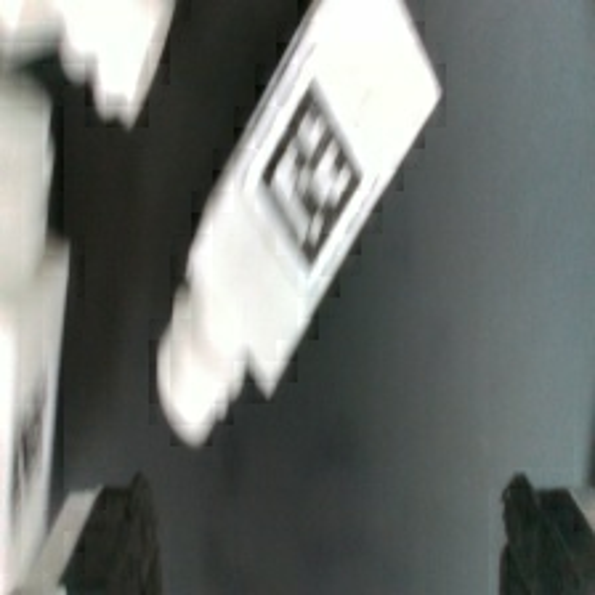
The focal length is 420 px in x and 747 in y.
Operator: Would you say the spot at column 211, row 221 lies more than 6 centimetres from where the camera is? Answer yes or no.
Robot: Yes
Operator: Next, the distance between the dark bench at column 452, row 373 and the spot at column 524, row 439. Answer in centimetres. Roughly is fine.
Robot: 3 centimetres
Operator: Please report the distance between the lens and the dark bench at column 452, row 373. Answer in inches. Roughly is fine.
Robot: 6 inches
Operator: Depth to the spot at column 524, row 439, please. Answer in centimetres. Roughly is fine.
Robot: 16 centimetres
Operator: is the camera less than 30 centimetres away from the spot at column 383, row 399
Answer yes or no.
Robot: Yes
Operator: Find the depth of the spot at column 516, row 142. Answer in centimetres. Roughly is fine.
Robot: 14 centimetres
